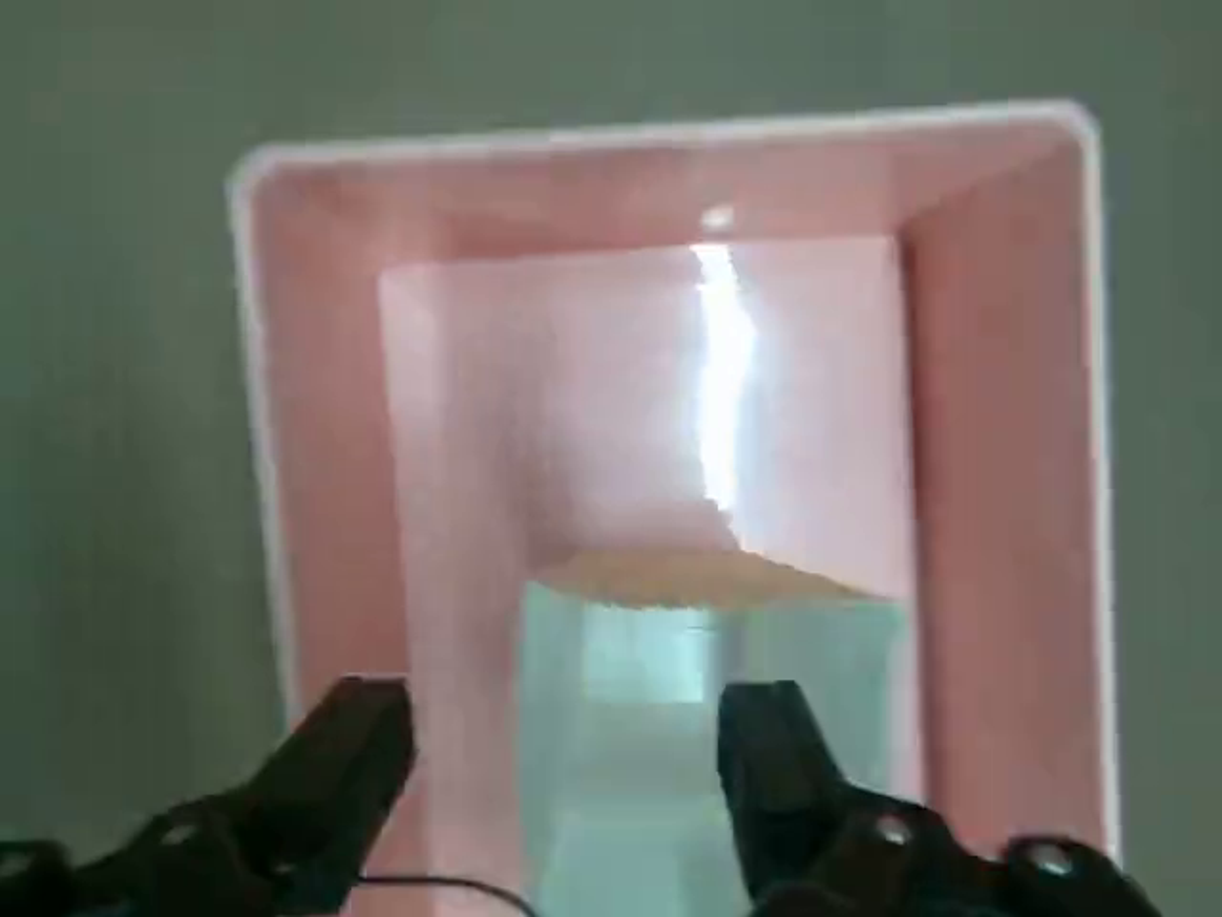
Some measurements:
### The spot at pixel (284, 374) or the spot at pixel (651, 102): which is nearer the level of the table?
The spot at pixel (651, 102)

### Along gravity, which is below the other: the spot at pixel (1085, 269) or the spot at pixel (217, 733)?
The spot at pixel (217, 733)

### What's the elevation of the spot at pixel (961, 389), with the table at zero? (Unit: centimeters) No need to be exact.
3 centimeters

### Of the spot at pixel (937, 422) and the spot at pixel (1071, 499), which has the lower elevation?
The spot at pixel (937, 422)

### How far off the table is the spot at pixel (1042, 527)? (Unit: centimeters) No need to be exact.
8 centimeters

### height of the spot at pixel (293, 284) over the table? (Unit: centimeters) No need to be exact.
8 centimeters

